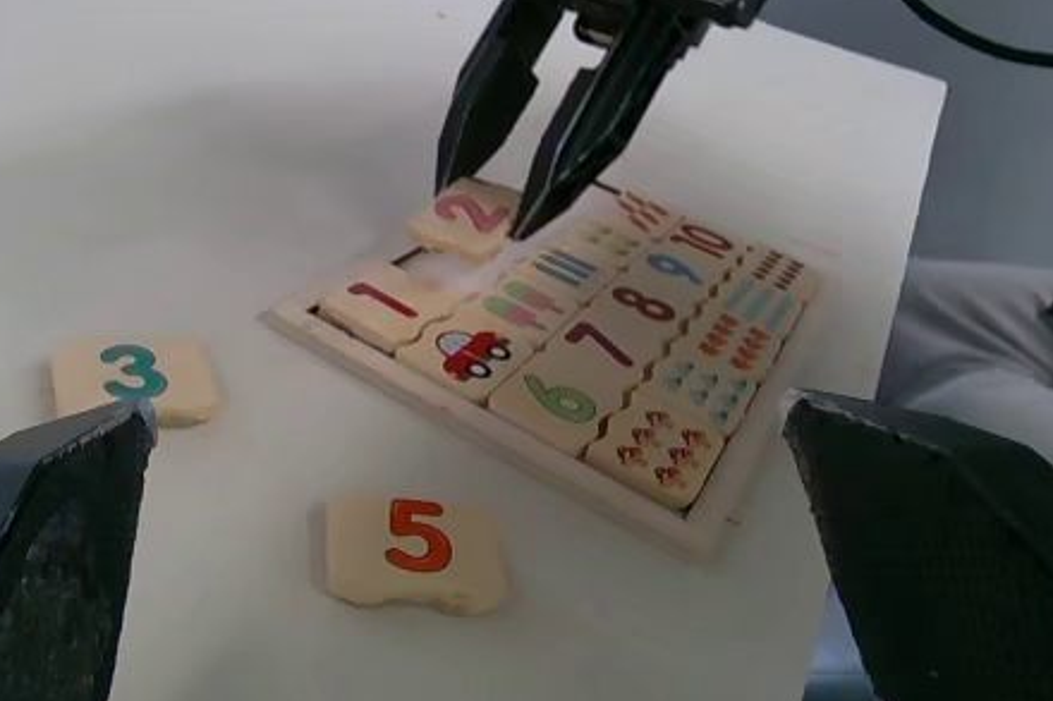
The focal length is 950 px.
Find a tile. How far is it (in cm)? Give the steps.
Position in the image: (422, 551)
Opposite edges: (325, 546), (504, 561)
Size in pixels = sqrt((504 - 325)^2 + (561 - 546)^2) = 180 px
Physical size: about 3.7 cm
Depth = focal length * physical size / size in pixels = 950 * 3.7 / 180 = 19.5 cm
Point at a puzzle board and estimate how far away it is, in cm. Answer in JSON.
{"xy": [625, 352], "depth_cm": 27.6}
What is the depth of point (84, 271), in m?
0.257
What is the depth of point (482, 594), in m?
0.187
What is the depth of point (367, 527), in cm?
19.5
